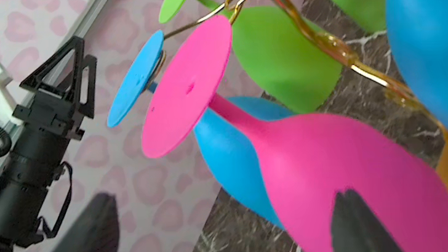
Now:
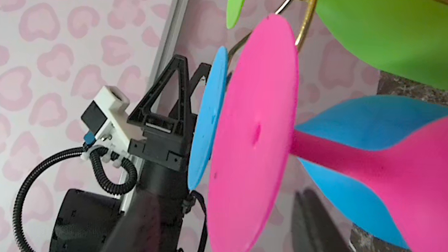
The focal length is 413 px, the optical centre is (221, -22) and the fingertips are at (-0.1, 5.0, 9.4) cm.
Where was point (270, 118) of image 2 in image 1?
[203, 79]
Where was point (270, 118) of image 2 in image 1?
[203, 79]
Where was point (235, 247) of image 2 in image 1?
[162, 147]
